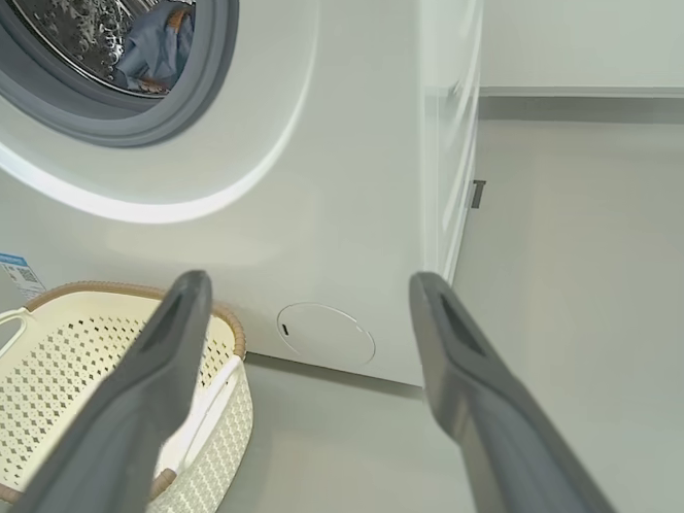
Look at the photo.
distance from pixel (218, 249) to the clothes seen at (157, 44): 22.5cm.
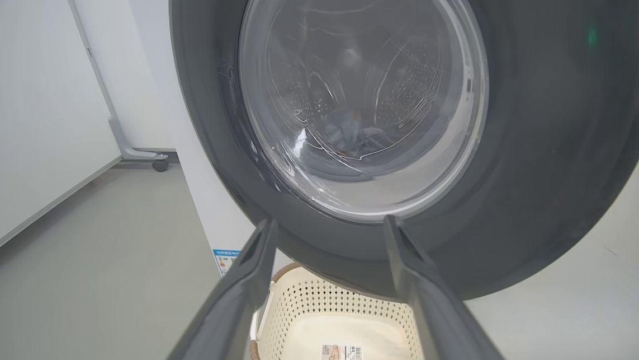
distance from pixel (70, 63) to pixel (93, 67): 6.4cm.
